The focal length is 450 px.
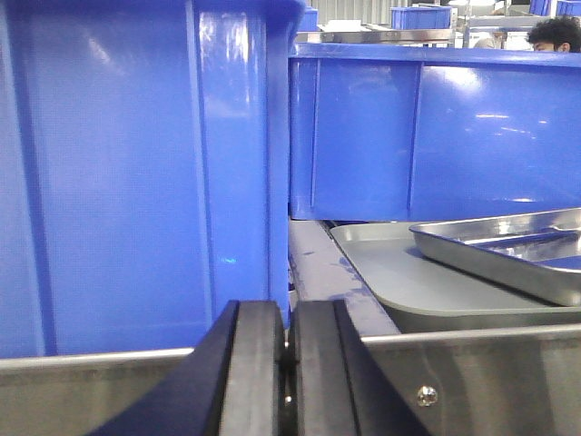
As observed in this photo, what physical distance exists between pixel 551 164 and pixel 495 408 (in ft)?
1.152

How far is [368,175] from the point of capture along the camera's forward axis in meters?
0.461

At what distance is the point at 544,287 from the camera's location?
313 mm

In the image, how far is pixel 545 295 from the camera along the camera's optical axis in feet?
1.052

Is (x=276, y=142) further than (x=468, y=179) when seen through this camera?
No

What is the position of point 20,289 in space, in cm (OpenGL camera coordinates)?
(-11.4, -4.0, -19.8)

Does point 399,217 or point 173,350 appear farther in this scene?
point 399,217

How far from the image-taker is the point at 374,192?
46.3 cm

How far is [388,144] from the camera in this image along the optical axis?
463mm

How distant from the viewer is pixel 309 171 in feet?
1.480

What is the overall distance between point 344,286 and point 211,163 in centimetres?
12.0

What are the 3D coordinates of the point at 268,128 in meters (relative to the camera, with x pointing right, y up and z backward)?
(-0.005, 0.031, -0.202)

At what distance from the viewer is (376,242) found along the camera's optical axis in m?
0.448

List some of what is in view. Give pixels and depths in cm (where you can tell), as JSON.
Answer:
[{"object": "screw", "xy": [427, 395], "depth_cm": 20.7}, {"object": "silver tray", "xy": [508, 250]}, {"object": "trays", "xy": [427, 136], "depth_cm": 46.1}]

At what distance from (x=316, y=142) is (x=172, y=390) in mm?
387

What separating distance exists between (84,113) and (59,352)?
0.356 ft

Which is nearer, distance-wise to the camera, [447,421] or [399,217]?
[447,421]

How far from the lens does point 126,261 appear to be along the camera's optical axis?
19.1 centimetres
